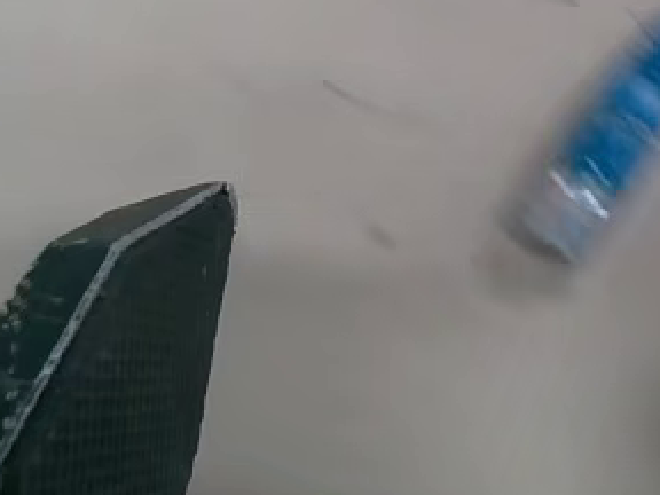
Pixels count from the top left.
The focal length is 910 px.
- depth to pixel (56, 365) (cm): 6.7
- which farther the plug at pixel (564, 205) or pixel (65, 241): plug at pixel (564, 205)
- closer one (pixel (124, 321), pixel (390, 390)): pixel (124, 321)
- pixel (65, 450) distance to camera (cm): 6.8
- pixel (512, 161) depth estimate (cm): 12.2
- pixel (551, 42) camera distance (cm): 12.9
